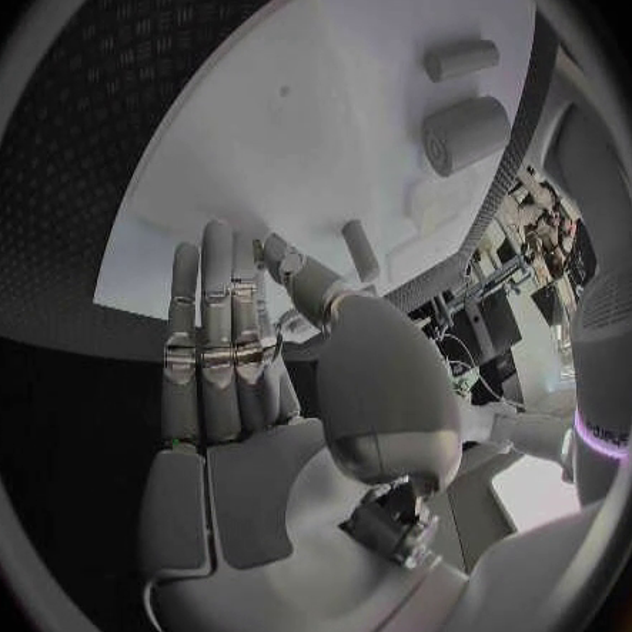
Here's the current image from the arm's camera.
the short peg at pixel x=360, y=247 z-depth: 13.0 cm
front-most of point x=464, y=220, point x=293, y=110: point x=293, y=110
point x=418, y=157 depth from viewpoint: 11.3 cm
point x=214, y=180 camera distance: 7.5 cm
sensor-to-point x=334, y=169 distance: 9.8 cm
